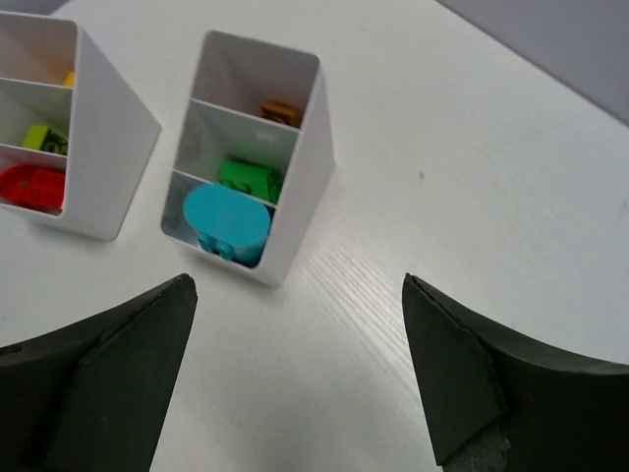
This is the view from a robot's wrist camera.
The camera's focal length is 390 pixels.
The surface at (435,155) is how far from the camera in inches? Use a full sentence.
As far as I can tell, the surface at (435,155) is 15in from the camera.
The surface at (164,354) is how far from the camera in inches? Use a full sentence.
As far as I can tell, the surface at (164,354) is 5in from the camera.
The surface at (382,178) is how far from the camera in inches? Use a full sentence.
As far as I can tell, the surface at (382,178) is 15in from the camera.
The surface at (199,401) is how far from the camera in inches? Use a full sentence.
As far as I can tell, the surface at (199,401) is 13in from the camera.
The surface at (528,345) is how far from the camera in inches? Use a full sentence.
As far as I can tell, the surface at (528,345) is 3in from the camera.
